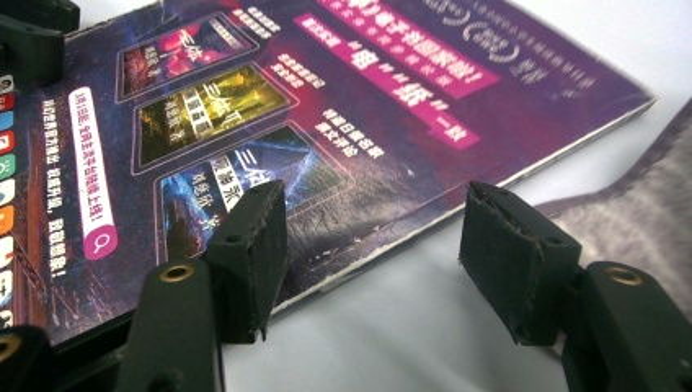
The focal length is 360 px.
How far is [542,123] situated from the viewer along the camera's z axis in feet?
0.450

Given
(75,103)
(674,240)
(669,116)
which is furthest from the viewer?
(75,103)

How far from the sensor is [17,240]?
0.415ft

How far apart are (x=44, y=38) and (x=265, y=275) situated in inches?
6.62

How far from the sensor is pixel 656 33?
0.167 m

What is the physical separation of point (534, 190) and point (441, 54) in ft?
0.247

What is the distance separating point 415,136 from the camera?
0.137m

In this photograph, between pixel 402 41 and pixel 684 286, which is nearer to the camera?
pixel 684 286

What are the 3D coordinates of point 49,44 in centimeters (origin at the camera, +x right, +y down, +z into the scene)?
(-13.5, -6.9, 16.1)

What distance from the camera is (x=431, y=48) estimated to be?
0.539ft

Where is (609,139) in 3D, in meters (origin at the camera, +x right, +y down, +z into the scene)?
(0.103, -0.022, 0.137)

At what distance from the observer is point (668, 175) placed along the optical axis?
0.125 metres

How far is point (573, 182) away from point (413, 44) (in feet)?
0.300

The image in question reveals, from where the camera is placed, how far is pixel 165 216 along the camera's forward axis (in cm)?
12.7

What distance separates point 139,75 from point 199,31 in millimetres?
39

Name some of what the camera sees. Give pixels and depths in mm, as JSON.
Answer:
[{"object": "cover", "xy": [327, 105], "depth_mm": 150}]

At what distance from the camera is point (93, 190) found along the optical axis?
13.6 cm

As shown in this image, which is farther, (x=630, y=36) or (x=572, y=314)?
(x=630, y=36)
